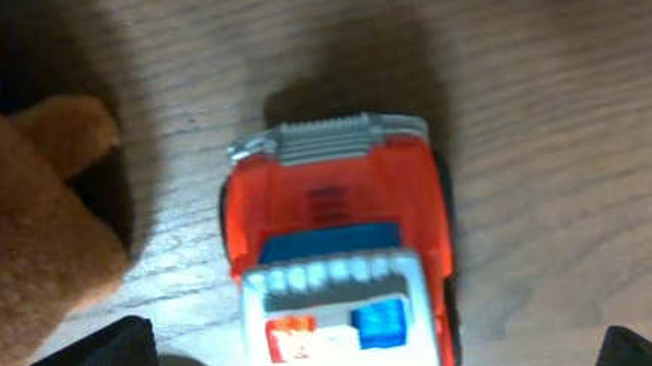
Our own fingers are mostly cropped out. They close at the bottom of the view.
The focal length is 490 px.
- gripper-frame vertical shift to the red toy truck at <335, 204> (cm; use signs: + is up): 2
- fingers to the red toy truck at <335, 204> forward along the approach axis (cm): 3
